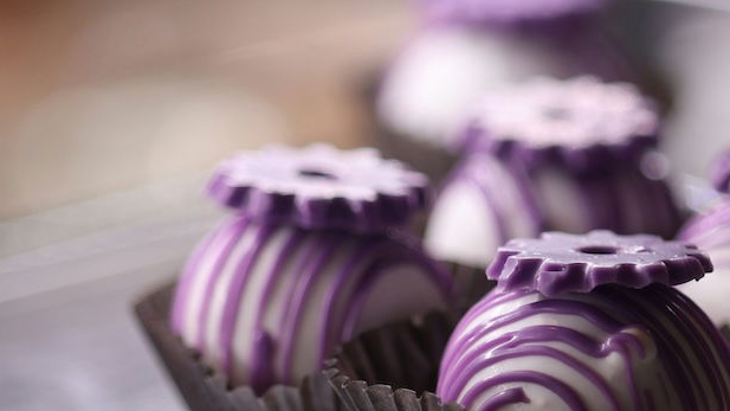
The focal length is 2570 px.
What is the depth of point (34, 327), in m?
0.455
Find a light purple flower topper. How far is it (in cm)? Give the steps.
Position in the image: (594, 261)
Endpoints: (489, 267), (708, 261)
Size in the image = √((708 - 489)² + (267 - 261)²) = 219 px
True size ≈ 3.1 cm
Depth = focal length × true size / size in the image = 2570 × 3.1 / 219 = 36.4 cm
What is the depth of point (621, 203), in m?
0.454
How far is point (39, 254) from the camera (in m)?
0.482
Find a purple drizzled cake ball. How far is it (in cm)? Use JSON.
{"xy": [595, 342], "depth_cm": 36.2}
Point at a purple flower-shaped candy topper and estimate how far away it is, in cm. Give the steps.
Position in the image: (321, 187)
Endpoints: (211, 181), (426, 196)
Size in the image = √((426 - 211)² + (196 - 181)²) = 216 px
True size ≈ 3.4 cm
Depth = focal length × true size / size in the image = 2570 × 3.4 / 216 = 40.5 cm
